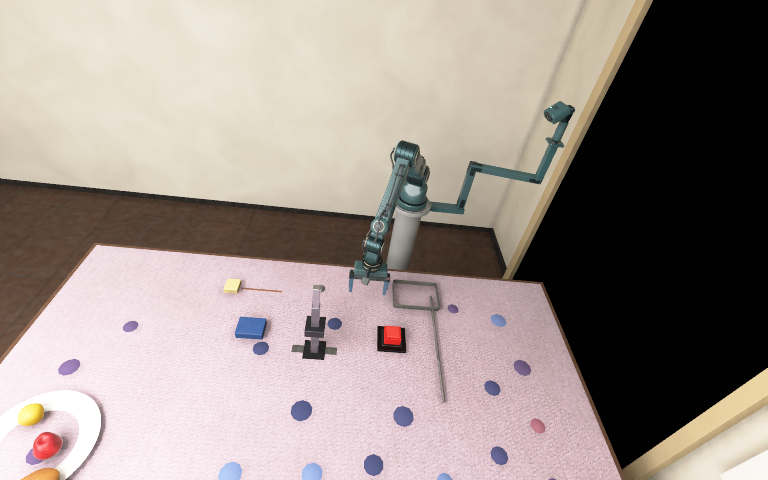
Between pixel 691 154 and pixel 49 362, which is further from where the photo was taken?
pixel 691 154

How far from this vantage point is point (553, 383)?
1341 mm

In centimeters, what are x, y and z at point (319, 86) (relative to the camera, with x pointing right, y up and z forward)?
(-39.2, 93.3, 239.7)

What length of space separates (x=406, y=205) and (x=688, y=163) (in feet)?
3.315

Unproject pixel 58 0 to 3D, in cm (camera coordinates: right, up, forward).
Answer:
(-172.3, 126.8, 208.8)

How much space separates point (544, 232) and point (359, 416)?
5.301 ft

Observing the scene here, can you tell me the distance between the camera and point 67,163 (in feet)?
8.949

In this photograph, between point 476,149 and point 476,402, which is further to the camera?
point 476,149

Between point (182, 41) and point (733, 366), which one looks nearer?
point (733, 366)

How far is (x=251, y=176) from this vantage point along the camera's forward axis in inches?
110.62

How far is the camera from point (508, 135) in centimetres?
262.0

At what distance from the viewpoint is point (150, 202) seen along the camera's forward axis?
2.897 meters

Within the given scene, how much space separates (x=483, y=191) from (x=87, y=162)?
9.167ft

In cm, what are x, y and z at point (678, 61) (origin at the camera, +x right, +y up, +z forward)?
(107.5, 65.1, 143.9)

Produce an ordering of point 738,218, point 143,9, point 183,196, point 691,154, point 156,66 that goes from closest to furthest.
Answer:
1. point 738,218
2. point 691,154
3. point 143,9
4. point 156,66
5. point 183,196

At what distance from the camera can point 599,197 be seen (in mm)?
1821

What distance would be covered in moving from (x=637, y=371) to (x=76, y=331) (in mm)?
1961

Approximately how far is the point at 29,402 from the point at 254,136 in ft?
6.265

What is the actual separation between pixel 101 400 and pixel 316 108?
6.292 feet

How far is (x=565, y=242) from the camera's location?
2.068 m

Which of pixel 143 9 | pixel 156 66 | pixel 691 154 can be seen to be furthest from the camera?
pixel 156 66

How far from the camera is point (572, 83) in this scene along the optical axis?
7.107 ft

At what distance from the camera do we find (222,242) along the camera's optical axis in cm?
268.7
